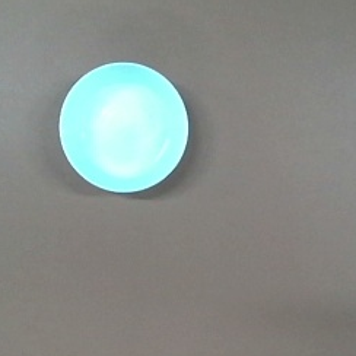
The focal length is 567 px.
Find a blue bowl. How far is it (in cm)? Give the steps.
Location: (124, 127)
Endpoints: (124, 63), (124, 193)
Size in the image = 193 - 63 = 130 px
Physical size ≈ 12.5 cm
Distance = focal length · physical size / size in the image = 567 · 12.5 / 130 = 54.5 cm
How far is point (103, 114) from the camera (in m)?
0.561
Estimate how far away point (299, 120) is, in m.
0.577
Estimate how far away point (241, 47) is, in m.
0.567
